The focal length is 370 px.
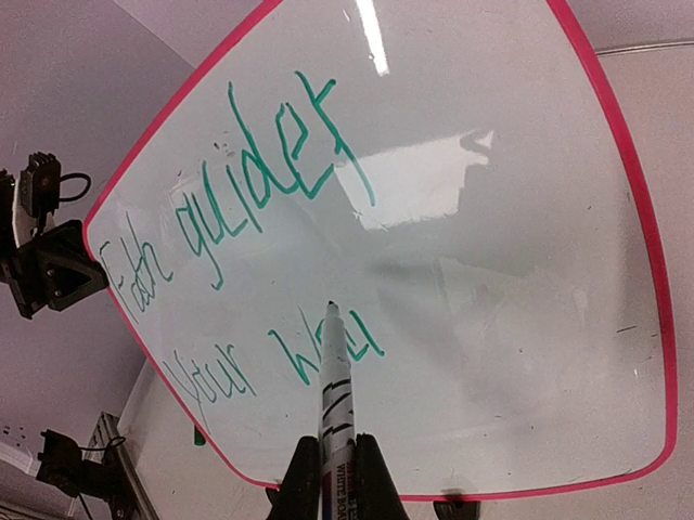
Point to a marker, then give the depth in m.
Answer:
(335, 375), 0.111 m

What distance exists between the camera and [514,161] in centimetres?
11.9

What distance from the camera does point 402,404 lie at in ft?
0.61

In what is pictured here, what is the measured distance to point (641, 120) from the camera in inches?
9.58

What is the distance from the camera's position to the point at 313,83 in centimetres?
13.8

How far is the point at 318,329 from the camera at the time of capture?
0.19 m

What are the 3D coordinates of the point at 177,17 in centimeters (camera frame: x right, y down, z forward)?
(-32.9, -49.4, 60.1)

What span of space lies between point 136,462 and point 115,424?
0.586ft

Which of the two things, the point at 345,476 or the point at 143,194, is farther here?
the point at 143,194

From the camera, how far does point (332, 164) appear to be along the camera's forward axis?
150 millimetres

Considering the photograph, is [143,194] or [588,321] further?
[143,194]

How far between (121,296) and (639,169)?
1.121 feet

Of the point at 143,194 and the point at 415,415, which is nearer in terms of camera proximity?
the point at 415,415

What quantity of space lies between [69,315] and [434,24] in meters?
0.77

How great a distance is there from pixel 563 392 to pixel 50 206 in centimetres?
40.7

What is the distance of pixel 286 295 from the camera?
0.611 feet

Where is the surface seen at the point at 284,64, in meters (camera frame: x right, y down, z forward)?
(-0.022, -0.081, 0.139)

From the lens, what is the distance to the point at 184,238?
0.21 metres
